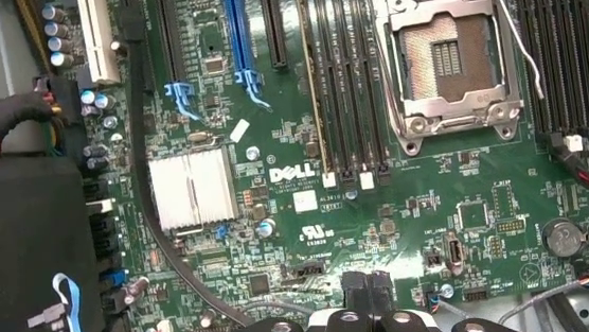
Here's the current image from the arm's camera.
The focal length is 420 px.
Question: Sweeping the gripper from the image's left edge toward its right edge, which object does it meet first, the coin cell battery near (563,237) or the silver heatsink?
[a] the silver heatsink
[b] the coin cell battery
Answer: [a]

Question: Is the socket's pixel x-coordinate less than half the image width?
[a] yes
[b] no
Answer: [b]

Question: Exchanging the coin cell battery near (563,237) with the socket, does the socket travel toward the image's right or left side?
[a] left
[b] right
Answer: [b]

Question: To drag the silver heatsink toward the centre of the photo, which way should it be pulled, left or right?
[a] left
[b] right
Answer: [b]

